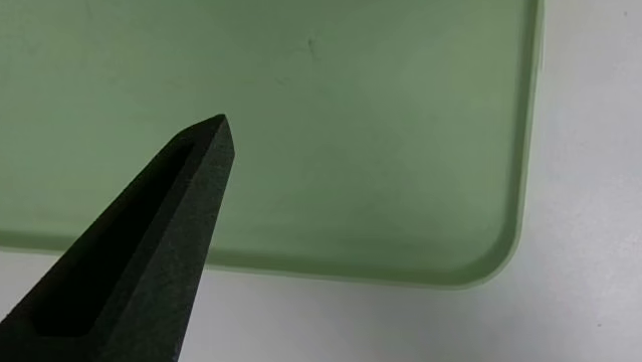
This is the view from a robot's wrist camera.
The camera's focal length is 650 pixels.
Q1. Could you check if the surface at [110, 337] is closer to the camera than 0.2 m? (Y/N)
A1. Y.

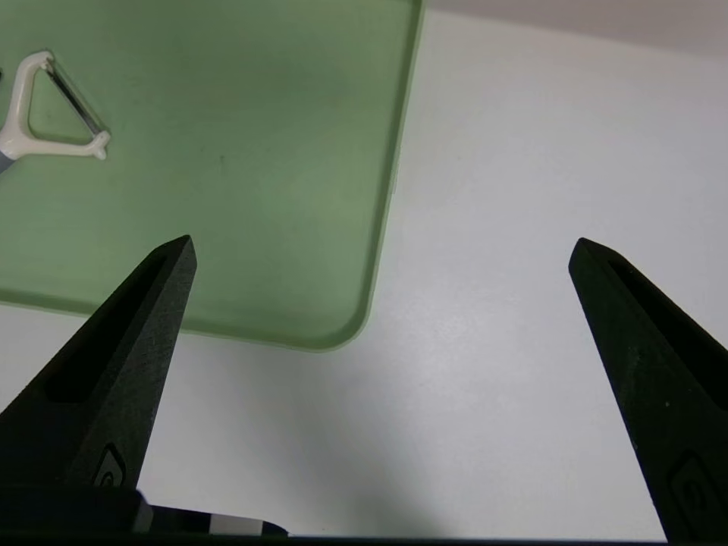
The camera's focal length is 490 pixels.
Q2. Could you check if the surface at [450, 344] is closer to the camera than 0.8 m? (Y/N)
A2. Y.

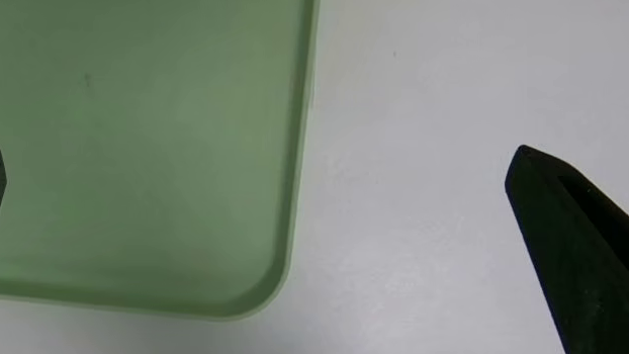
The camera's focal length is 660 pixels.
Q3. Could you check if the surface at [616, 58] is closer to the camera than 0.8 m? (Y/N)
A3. Y.

